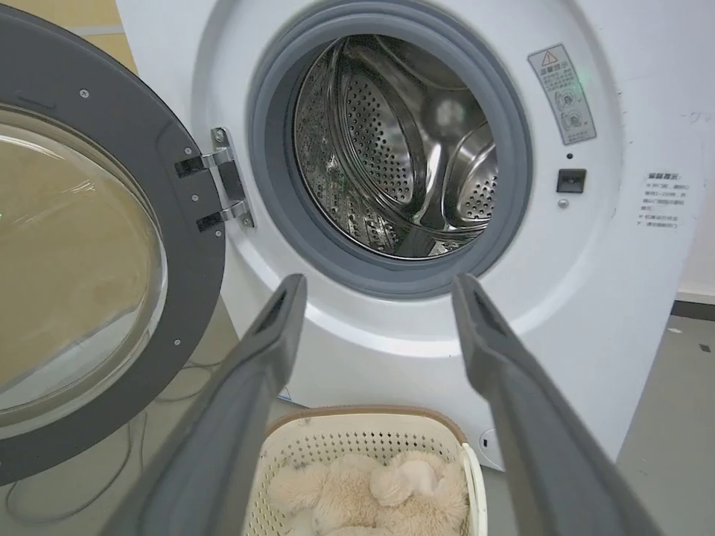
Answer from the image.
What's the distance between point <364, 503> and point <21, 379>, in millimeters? Approximately 409 millimeters.
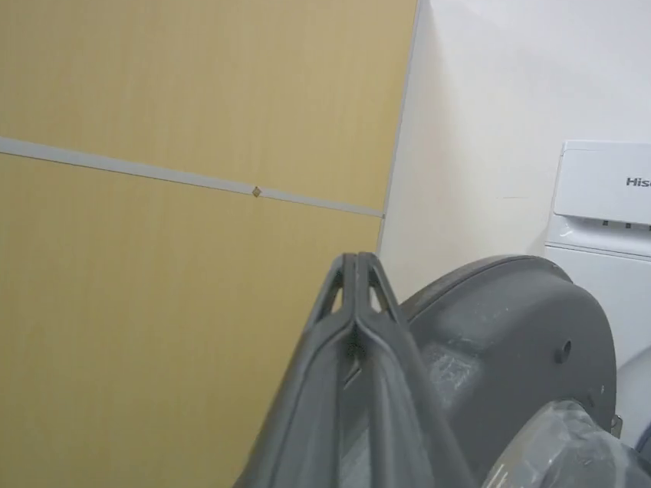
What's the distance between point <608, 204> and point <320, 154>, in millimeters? Approximately 611 millimeters.
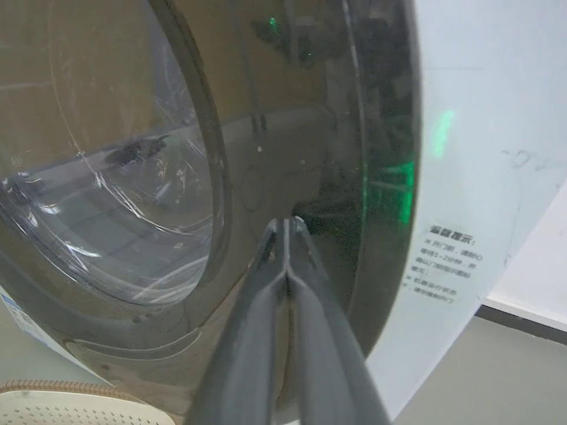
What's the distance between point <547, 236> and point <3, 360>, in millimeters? Approximately 1099 millimeters.
